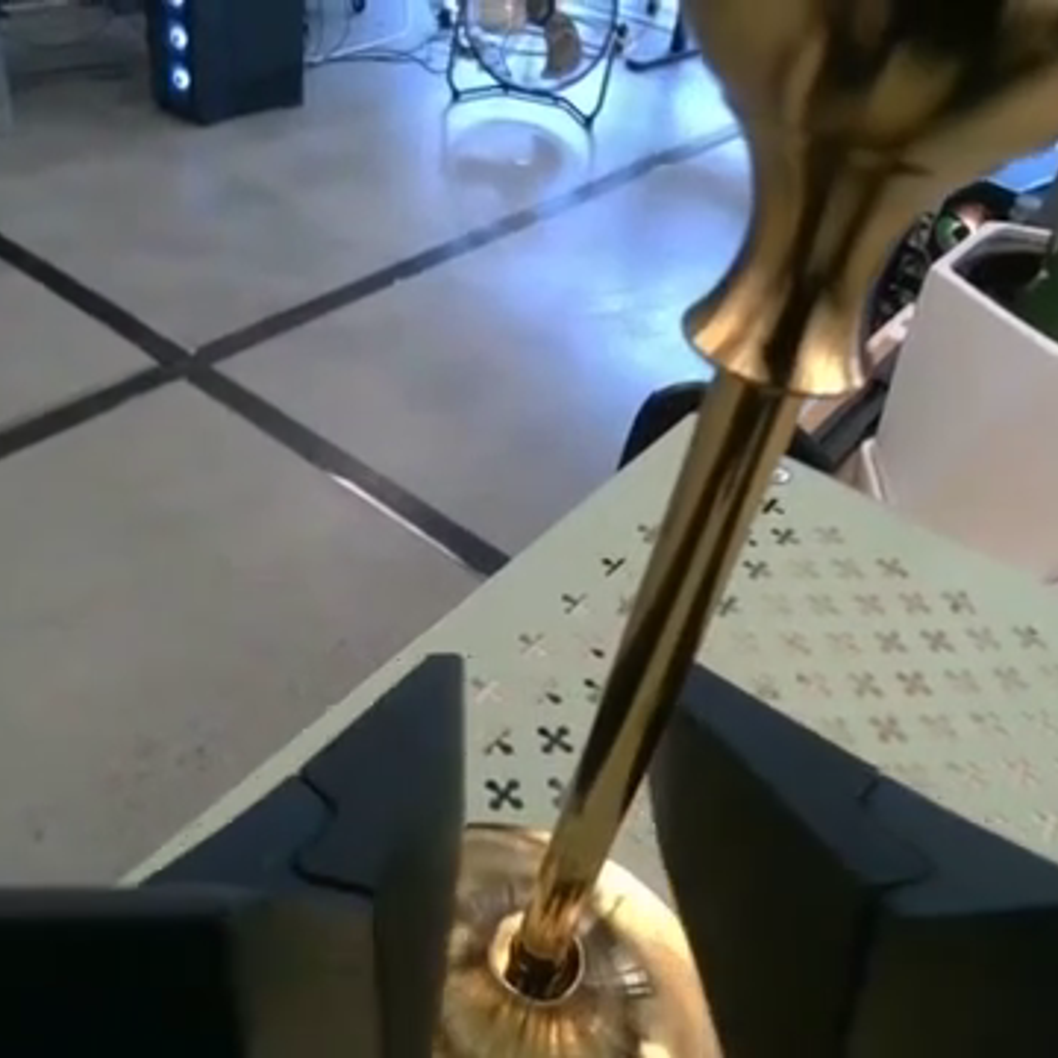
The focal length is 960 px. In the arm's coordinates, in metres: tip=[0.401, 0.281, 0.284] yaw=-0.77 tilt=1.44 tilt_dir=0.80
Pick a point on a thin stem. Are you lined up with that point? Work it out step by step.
Thin stem: pixel (659, 601)
Spot straight below the gripper: (532, 939)
Gap right in the image ≈ 0.004 m
Gap up in the image ≈ -0.023 m, ignoring height (the point only appears above the landing spot because of the viewpoint)
Image right, in the arm's axes = (cos(yaw), sin(yaw)) = (cos(-0.77), sin(-0.77)) = (0.718, -0.696)
Image up, in the arm's axes = (-sin(yaw), cos(yaw)) = (0.696, 0.718)
Move = gap right × image right + gap up × image up = 0.004 × (0.718, -0.696) + (-0.023) × (0.696, 0.718) = (-0.013, -0.019) m
Target = tip + move = (0.401, 0.281) + (-0.013, -0.019) = (0.388, 0.262) m
Distance to move = √((-0.013)² + (-0.019)²) = 0.023 m
Lined up (within 0.02 m)? 0.023 ≥ 0.02, so no
